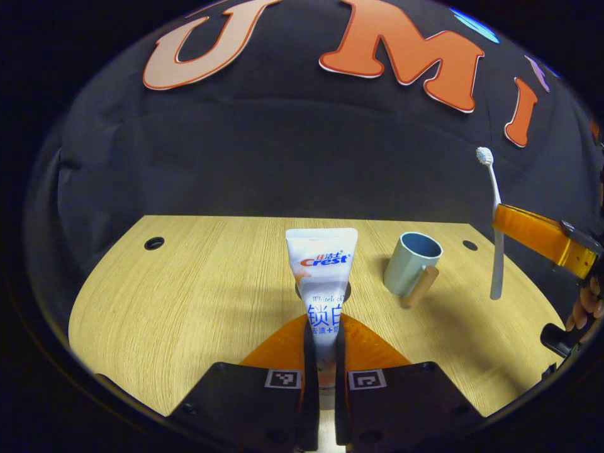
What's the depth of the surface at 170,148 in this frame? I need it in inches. 13.8 inches
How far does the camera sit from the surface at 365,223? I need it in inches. 20.1 inches
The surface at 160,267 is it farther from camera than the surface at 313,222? nope
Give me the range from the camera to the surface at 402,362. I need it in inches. 2.6 inches
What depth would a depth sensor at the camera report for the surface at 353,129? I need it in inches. 13.5 inches
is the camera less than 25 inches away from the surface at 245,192 yep
